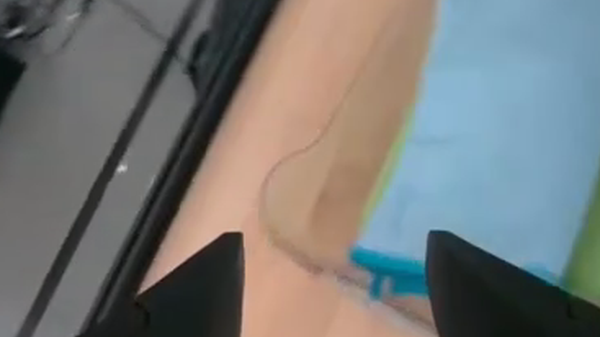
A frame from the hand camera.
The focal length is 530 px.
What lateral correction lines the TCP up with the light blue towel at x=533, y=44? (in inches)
4.3 in right
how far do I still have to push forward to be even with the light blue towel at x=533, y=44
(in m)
0.168 m
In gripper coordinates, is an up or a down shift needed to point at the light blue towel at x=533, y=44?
up
